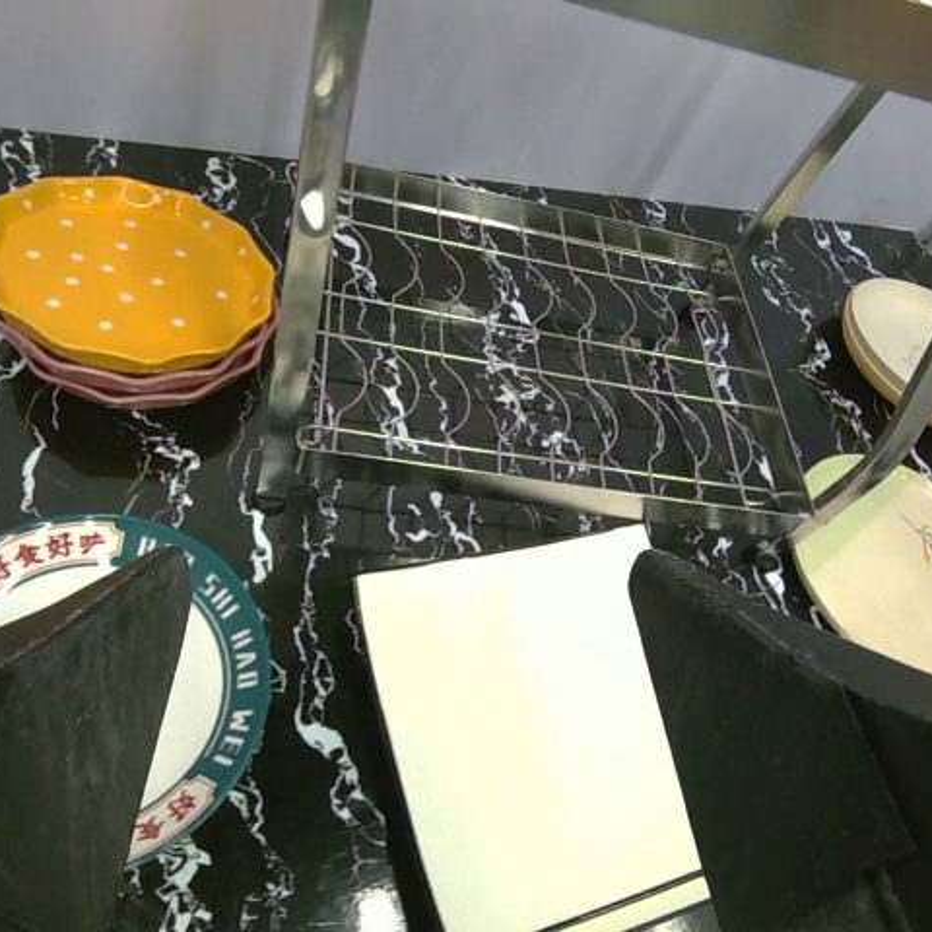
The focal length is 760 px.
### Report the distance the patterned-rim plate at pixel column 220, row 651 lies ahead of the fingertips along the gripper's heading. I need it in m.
0.124 meters

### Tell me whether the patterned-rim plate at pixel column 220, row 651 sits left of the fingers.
yes

